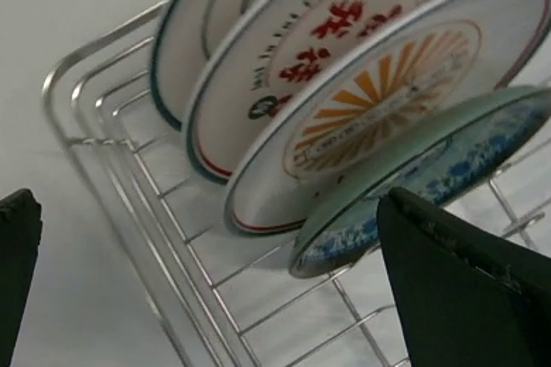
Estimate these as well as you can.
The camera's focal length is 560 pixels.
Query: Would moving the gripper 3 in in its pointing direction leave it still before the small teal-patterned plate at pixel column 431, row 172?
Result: Yes
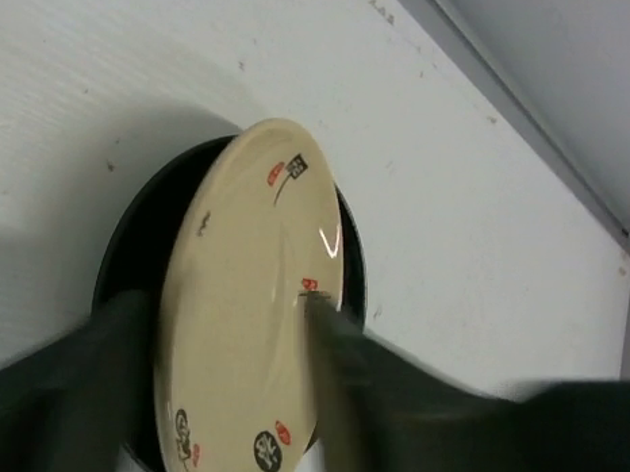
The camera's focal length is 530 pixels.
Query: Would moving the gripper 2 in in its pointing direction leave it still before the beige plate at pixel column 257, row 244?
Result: No
